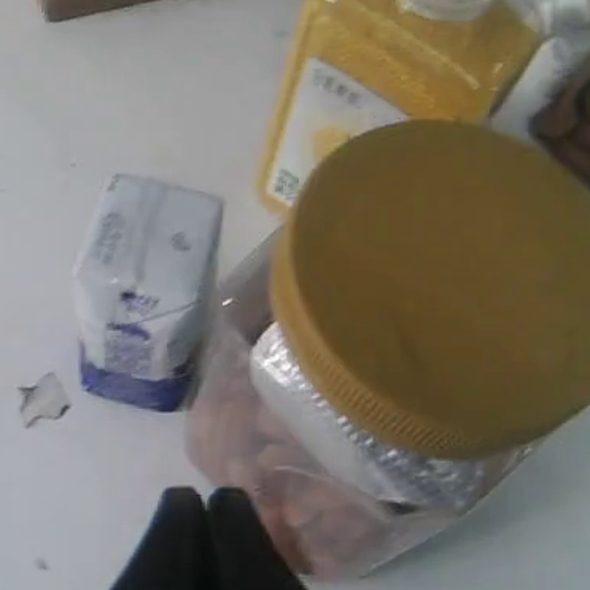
Q: Relative to the jar seen at 431,315, is the camera's pointing error a rightward one?
A: no
Q: Coming at the small torn scrap seen at 43,403 from the side nearest the gripper: is that from the right or left in the image?
A: right
Q: For a person standing opposite the camera and facing it, which side of the small torn scrap seen at 43,403 is the jar seen at 431,315 on from their point of view, left or right?
A: left
Q: If a cord tied at the lens exactly reached the small torn scrap seen at 43,403, would it be too short for the jar seen at 431,315?
A: no
Q: Suppose someone insists the jar seen at 431,315 is not closer to the camera than the small torn scrap seen at 43,403. Are they wrong or right?
A: wrong
